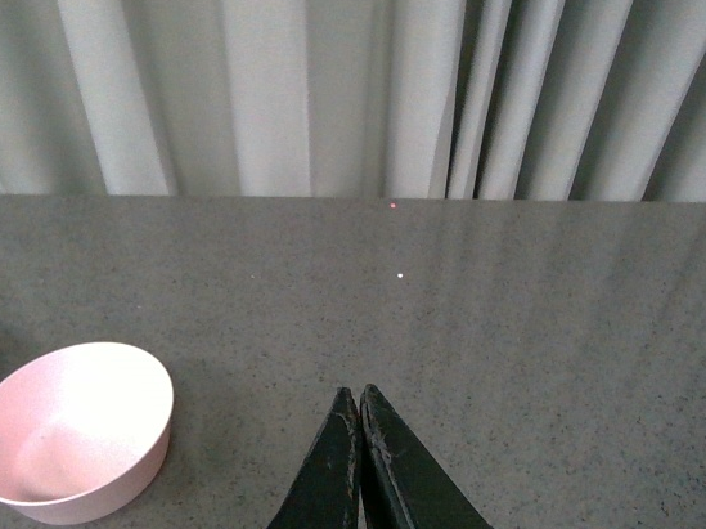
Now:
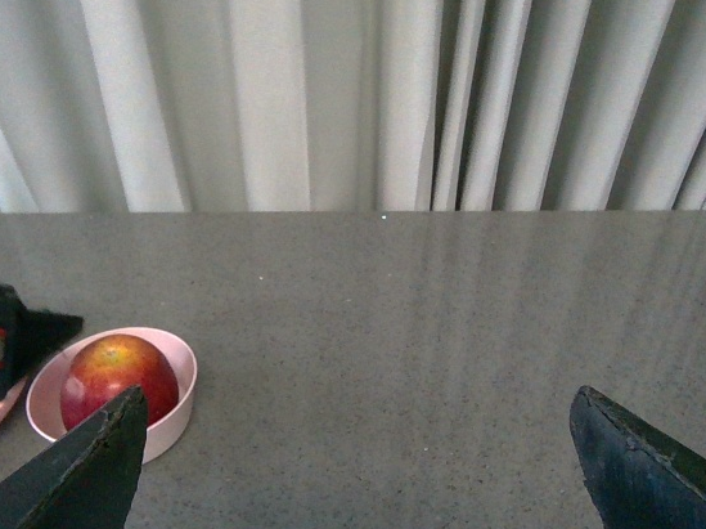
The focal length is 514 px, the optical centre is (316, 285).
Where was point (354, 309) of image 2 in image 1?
[360, 317]
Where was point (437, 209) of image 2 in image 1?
[454, 196]
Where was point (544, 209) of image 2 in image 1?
[573, 198]
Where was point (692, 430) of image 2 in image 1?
out of view
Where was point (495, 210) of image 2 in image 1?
[518, 199]
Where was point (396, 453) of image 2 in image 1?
hidden
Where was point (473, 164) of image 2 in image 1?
[496, 147]
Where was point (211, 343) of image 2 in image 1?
[193, 357]
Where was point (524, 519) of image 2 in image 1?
out of view
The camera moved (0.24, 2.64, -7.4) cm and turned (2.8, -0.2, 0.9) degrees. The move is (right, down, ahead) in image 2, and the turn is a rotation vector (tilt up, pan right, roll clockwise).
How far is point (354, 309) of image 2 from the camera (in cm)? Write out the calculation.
In image 1: (360, 317)
Lens distortion: small
Without the rotation = (360, 317) rotated by (-2.8, 0.2, -0.9) degrees = (363, 342)
Shift in y = 342 − 309 = 33 px
Pixels from centre = 342 − 285 = 57 px
Depth = (focal length × move down − pixels from centre × move ahead) ÷ shift = (514 × 2.64 − 57 × (-7.4)) ÷ 33 = (1356.96 − (-421.8)) ÷ 33 = 1778.76 ÷ 33 = 53.9 cm
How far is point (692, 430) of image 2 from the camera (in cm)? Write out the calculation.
In image 1: out of view, so can't triangulate
Estimated depth ≈ 39.5 cm
